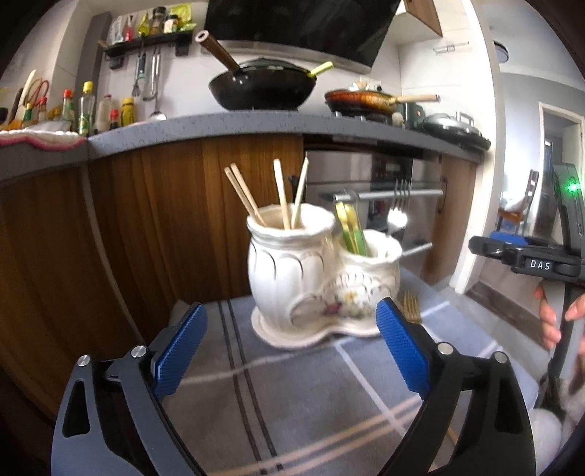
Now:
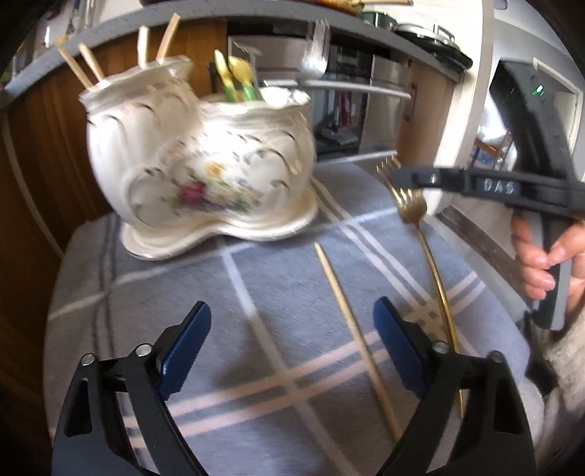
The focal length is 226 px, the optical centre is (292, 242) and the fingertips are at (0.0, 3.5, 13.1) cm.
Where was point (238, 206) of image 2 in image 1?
[357, 317]
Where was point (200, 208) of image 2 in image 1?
[330, 317]
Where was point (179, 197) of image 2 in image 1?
[324, 311]
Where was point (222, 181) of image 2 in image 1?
[353, 303]
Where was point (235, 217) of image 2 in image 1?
[350, 322]
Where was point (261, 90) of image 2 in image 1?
[364, 232]
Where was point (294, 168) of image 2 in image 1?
[393, 294]
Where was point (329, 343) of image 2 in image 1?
[409, 393]
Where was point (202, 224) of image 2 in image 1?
[324, 326]
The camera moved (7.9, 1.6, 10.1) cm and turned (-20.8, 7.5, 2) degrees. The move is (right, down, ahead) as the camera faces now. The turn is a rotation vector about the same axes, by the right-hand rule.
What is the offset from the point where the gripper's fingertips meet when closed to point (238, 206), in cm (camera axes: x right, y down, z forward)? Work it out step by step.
Match in image 1: (357, 317)
Lens distortion: too large to triangulate
Estimated depth ≈ 15.6 cm
Right of the camera = (x - centre x) * depth / focal length = (238 - 292) * 15.6 / 226 = -3.7 cm
Down from the camera = (y - centre y) * depth / focal length = (206 - 242) * 15.6 / 226 = -2.5 cm
Offset = (right, down, depth) - fingertips = (-3.7, -2.5, 15.6) - (0.0, 3.5, 13.1) = (-3.7, -6.0, 2.5) cm
Would closing now pinch that exact spot? no
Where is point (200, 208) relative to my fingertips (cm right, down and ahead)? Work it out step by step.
Match in image 1: (330, 317)
Lens distortion: too large to triangulate
Estimated depth ≈ 15.5 cm
Right of the camera ≈ -6.8 cm
Down from the camera ≈ -2.5 cm
Offset = (right, down, depth) - fingertips = (-6.8, -2.5, 15.5) - (0.0, 3.5, 13.1) = (-6.8, -6.0, 2.4) cm
Would closing now pinch that exact spot? no
